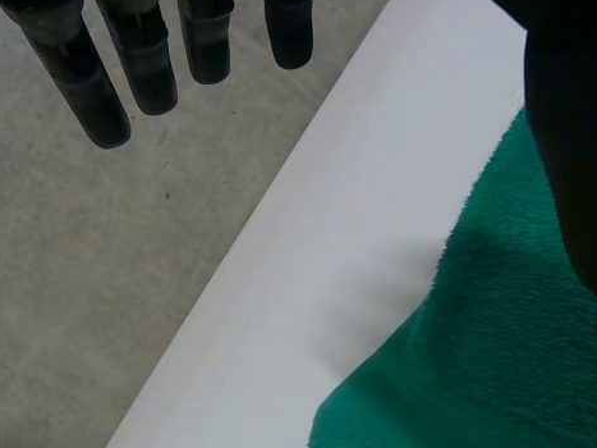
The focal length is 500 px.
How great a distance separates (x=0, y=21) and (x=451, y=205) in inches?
20.34

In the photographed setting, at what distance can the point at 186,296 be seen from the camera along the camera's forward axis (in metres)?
0.63

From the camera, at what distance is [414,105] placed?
403 mm

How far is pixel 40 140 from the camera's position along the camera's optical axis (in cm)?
56.2

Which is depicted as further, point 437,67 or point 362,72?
point 362,72

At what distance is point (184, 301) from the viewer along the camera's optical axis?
63.0 centimetres

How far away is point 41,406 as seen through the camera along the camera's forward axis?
1.906ft

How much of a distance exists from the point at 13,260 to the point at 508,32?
536 millimetres

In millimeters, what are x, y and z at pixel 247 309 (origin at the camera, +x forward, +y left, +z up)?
(459, 47, -79)

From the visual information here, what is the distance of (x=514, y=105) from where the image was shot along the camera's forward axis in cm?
28.5

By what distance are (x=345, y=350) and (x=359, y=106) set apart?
31.0 centimetres

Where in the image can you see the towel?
[534,433]

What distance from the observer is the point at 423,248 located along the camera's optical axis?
279 millimetres

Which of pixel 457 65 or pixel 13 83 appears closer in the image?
pixel 457 65

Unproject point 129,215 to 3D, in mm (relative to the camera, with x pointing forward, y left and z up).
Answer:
(600, 200, 9)

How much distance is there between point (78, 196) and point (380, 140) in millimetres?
358

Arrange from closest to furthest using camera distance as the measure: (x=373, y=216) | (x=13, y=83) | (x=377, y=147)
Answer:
(x=373, y=216) → (x=377, y=147) → (x=13, y=83)

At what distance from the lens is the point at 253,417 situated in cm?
33.0
